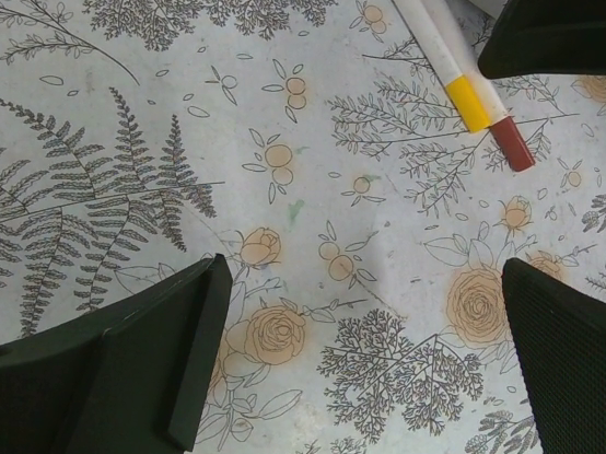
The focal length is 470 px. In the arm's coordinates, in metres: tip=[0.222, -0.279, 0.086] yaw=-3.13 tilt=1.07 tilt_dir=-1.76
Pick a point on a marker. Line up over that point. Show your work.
Marker: pixel (504, 130)
Going straight down, the gripper lands at: (309, 269)
Error right in the picture ≈ 0.106 m
Error up in the picture ≈ 0.077 m
Picture right, in the arm's axes = (cos(yaw), sin(yaw)) = (cos(-3.13), sin(-3.13)) = (-1.000, -0.012)
Picture up, in the arm's axes = (-sin(yaw), cos(yaw)) = (0.012, -1.000)
Move = error right × picture right + error up × picture up = 0.106 × (-1.000, -0.012) + 0.077 × (0.012, -1.000) = (-0.105, -0.078) m
Target = tip + move = (0.222, -0.279) + (-0.105, -0.078) = (0.117, -0.357) m
Length of the move = √((-0.105)² + (-0.078)²) = 0.131 m
Lined up before the move (within 0.02 m)? 0.131 ≥ 0.02, so no
